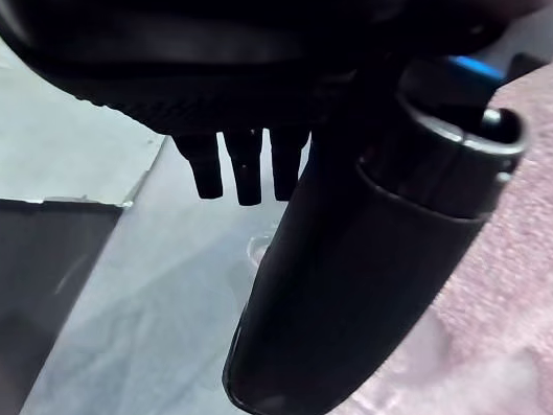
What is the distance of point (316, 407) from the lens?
8.9 cm

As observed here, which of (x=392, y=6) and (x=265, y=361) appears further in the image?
(x=265, y=361)

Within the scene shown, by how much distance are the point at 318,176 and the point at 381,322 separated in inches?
1.43

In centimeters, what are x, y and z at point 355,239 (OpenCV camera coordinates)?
(1.5, 0.6, 6.0)

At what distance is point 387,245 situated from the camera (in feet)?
0.197

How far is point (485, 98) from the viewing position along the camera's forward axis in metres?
0.053

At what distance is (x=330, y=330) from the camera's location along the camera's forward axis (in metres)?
0.073

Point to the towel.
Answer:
(537,264)

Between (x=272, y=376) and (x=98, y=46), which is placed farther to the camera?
(x=272, y=376)

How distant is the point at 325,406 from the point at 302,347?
2.7cm

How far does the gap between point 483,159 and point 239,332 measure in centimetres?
7.5

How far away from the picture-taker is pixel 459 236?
61 mm

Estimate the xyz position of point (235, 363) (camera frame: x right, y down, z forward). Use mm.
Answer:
(-12, 46, 92)

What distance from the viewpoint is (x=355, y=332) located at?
0.237 feet

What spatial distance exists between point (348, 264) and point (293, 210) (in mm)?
17

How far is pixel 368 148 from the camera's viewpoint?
57mm

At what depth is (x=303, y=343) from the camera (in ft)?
0.250
